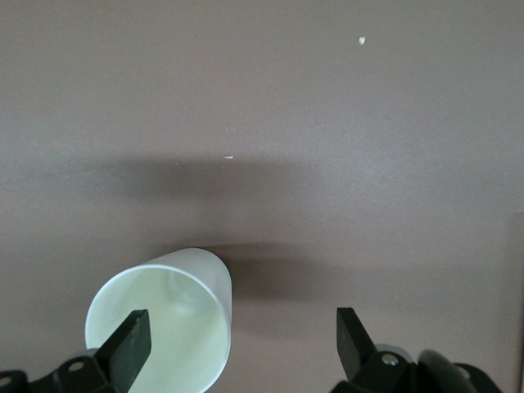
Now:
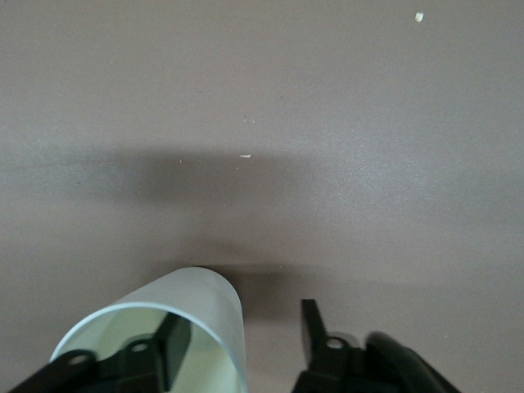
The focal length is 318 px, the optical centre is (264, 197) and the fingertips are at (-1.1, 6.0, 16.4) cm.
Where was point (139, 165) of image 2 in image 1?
[144, 168]
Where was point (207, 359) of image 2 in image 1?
[202, 320]
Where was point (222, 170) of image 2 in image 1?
[210, 169]
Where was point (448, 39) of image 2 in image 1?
[386, 57]
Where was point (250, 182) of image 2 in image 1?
[233, 178]
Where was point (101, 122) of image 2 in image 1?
[113, 135]
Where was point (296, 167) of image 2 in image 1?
[270, 164]
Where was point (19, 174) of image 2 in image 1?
[48, 180]
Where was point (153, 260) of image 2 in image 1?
[158, 244]
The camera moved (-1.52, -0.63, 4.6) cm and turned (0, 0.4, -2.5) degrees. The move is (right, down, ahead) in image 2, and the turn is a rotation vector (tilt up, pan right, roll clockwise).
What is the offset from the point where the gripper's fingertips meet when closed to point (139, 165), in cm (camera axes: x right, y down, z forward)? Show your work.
In image 1: (144, 168)
Lens distortion: small
Without the rotation = (144, 168) rotated by (0, -0.4, 2.5) degrees = (143, 163)
Shift in x = 143 - 139 = 4 px, too small to triangulate
Estimated depth ≈ 19.0 cm
Right of the camera = (x - centre x) * depth / focal length = (139 - 264) * 19.0 / 318 = -7.5 cm
Down from the camera = (y - centre y) * depth / focal length = (165 - 197) * 19.0 / 318 = -1.9 cm
Offset = (right, down, depth) - fingertips = (-7.5, -1.9, 19.0) - (-1.1, 6.0, 16.4) = (-6.4, -7.9, 2.6) cm
Would closing now pinch that exact spot? no
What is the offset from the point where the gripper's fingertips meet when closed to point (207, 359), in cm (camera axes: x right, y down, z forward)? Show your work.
In image 1: (202, 320)
Lens distortion: small
Without the rotation = (202, 320) rotated by (0, -0.4, 2.5) degrees = (194, 317)
Shift in y = 317 - 359 = -42 px
Pixels from centre = 317 - 197 = 120 px
Depth = (focal length * move down - pixels from centre * move ahead) / shift = (318 * (-0.63) - 120 * 4.6) / (-42) = (-200.34 - 552) / (-42) = -752.34 / (-42) = 17.9 cm
Right of the camera = (x - centre x) * depth / focal length = (207 - 264) * 17.9 / 318 = -3.2 cm
Down from the camera = (y - centre y) * depth / focal length = (359 - 197) * 17.9 / 318 = 9.1 cm
Offset = (right, down, depth) - fingertips = (-3.2, 9.1, 17.9) - (-1.1, 6.0, 16.4) = (-2.1, 3.1, 1.5) cm
Would closing now pinch that exact spot? no
